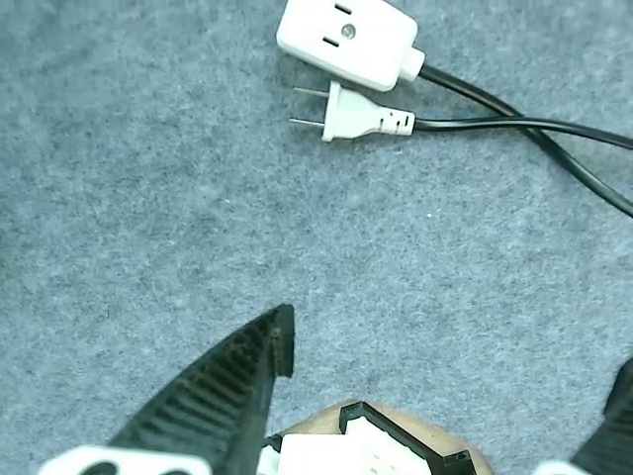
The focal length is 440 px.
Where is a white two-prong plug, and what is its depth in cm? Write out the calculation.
Position in the image: (352, 116)
Opposite edges: (350, 90), (354, 138)
Size in the image = √((354 − 350)² + (138 − 90)²) = 48 px
True size ≈ 1.9 cm
Depth = focal length × true size ÷ size in the image = 440 × 1.9 ÷ 48 = 17.4 cm
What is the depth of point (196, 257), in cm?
21.6
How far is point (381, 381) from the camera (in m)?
0.237
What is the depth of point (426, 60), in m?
0.189
